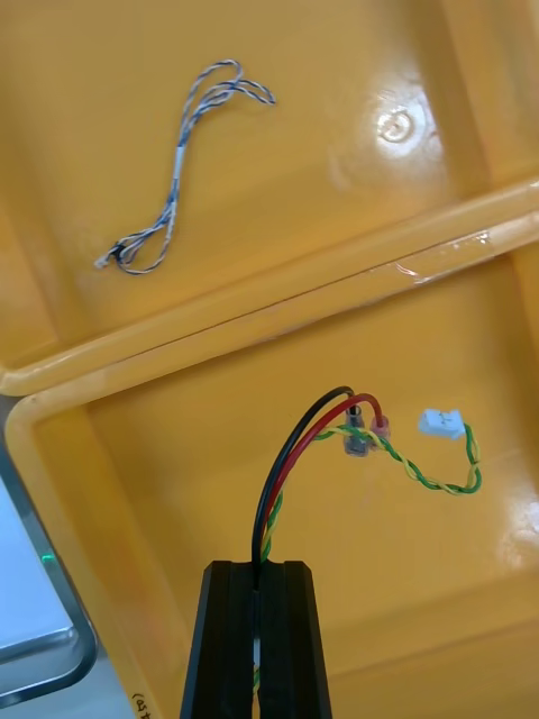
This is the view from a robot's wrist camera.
distance camera the spot at pixel x=483, y=107 around 26.8 cm
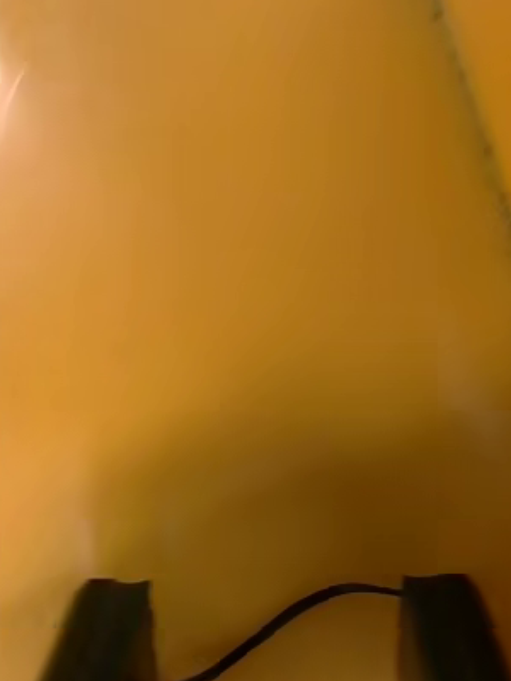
distance camera the spot at pixel x=12, y=99 around 8.0 cm
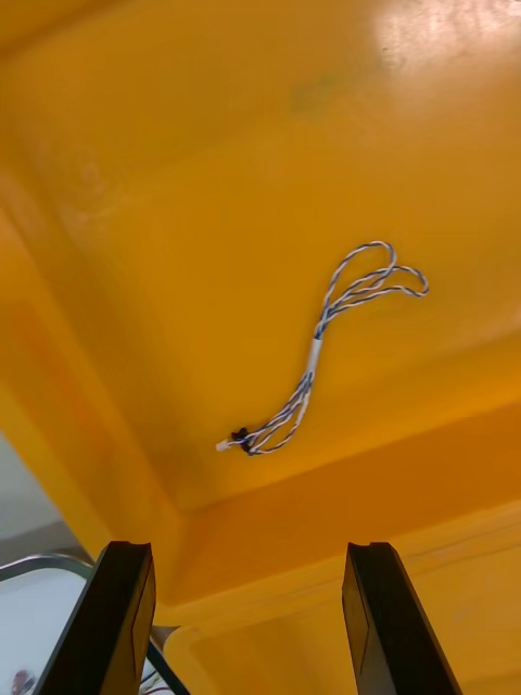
distance camera the spot at pixel x=491, y=358 around 25.2 cm
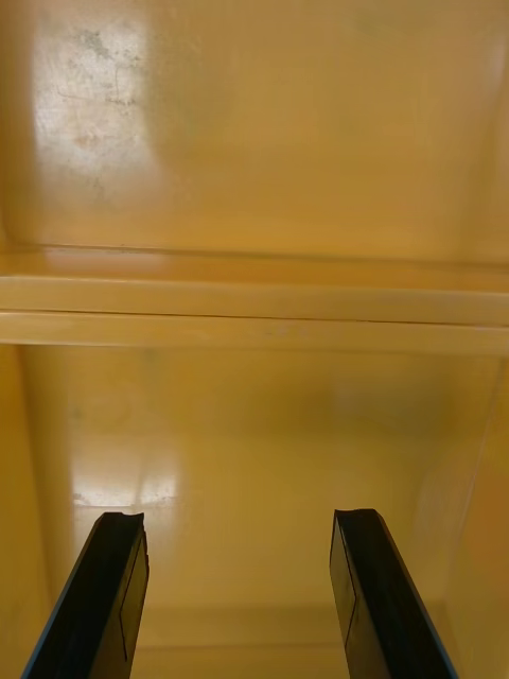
distance camera the spot at pixel x=411, y=47 around 21.0 cm
